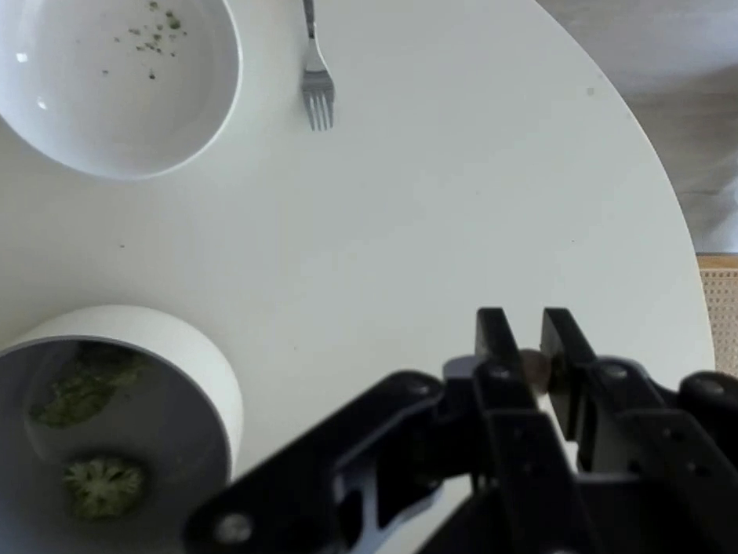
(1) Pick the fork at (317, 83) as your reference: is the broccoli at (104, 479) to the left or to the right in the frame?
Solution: left
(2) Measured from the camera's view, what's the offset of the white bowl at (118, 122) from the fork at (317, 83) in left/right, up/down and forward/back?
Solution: left 15.5cm, down 4.0cm, back 2.5cm
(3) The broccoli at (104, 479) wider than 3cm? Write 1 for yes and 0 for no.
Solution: 1
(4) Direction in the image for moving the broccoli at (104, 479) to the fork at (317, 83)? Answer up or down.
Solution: up
